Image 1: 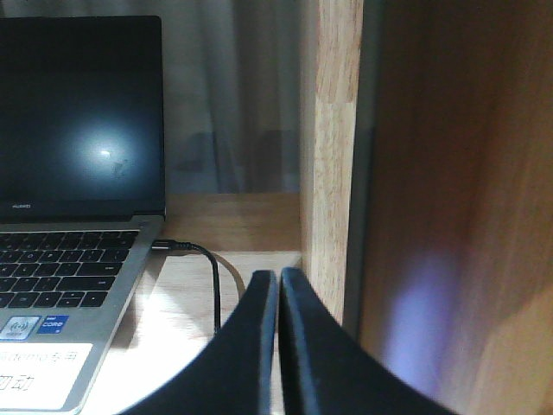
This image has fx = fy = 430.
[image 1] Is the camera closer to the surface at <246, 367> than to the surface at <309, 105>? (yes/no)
yes

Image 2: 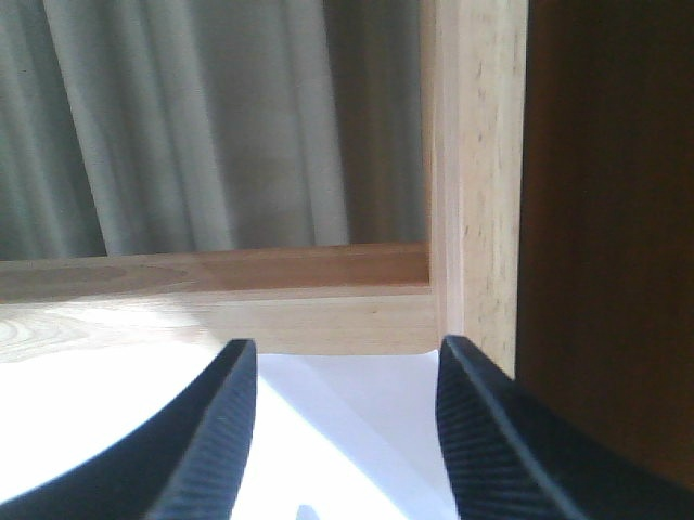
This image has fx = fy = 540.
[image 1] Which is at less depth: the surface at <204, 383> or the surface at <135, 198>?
the surface at <204, 383>

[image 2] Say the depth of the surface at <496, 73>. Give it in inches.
about 6.0 inches

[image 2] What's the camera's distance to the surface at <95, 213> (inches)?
about 25.4 inches

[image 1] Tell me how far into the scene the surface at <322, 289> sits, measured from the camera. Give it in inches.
about 10.4 inches

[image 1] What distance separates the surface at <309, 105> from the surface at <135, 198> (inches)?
about 11.7 inches

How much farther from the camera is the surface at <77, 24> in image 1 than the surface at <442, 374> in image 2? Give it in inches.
13.1 inches

